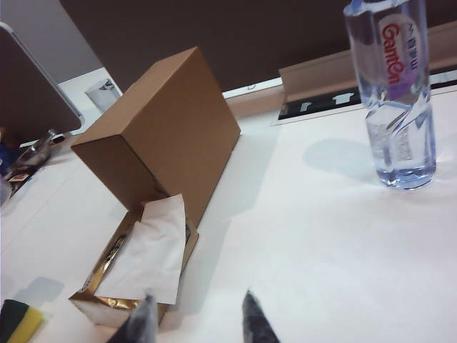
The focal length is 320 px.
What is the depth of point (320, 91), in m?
0.62
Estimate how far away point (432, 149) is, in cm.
34.5
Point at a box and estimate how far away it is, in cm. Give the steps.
Location: (162, 143)
Opposite edges: (85, 313), (192, 49)
Span in pixels = √((192 - 85)² + (313 - 49)²) = 285 px
True span ≈ 38.7 cm
Depth = focal length × true span / span in pixels = 320 × 38.7 / 285 = 43.5 cm
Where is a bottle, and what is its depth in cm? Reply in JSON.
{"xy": [386, 28], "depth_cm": 25.9}
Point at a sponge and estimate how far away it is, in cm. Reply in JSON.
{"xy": [19, 319], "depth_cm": 42.5}
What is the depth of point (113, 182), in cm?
42.6
